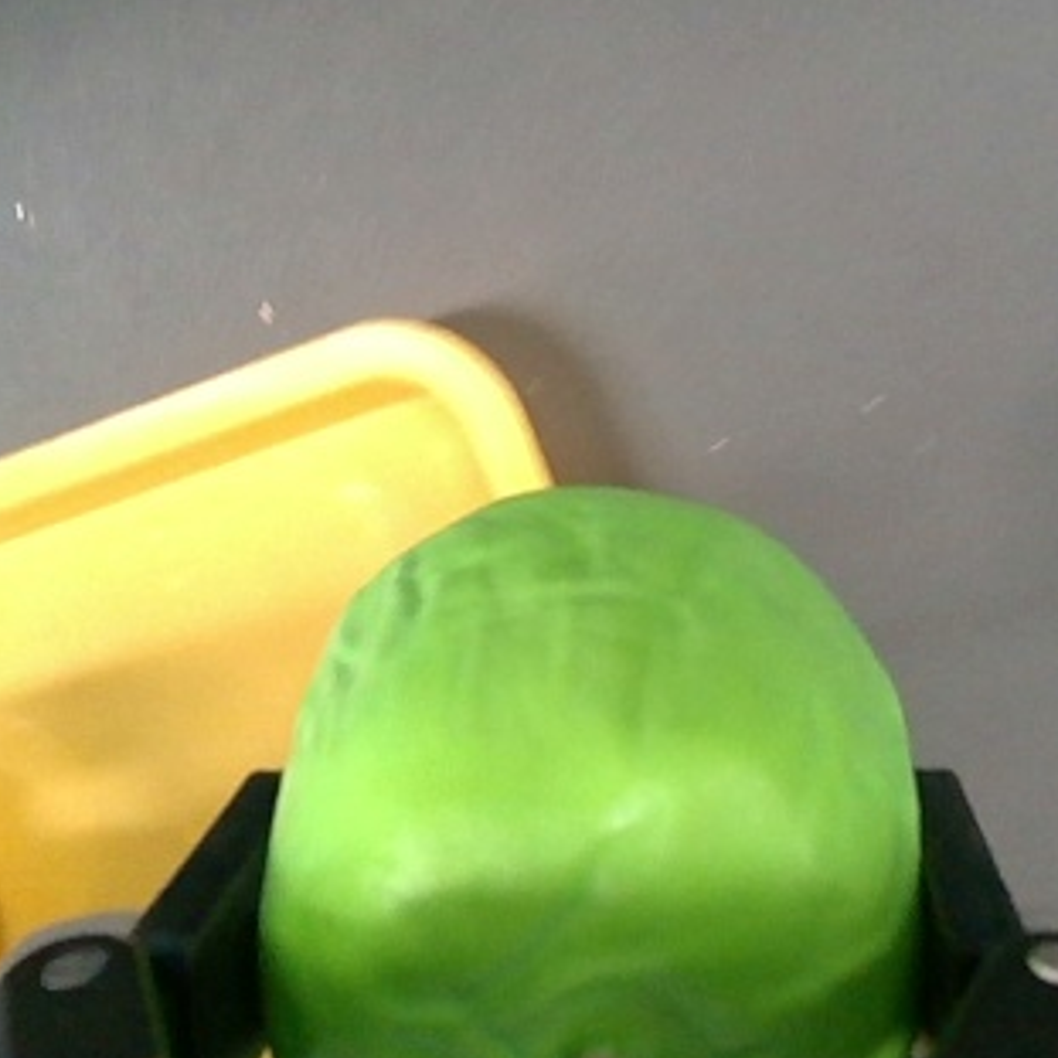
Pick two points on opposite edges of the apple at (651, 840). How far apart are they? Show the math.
Actual size ≈ 6.3 cm
Opposite edges: (273, 840), (920, 840)
Size in pixels = 920 - 273 = 647 px
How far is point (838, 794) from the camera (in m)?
0.122
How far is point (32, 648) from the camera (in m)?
0.414
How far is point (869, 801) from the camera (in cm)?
12.5
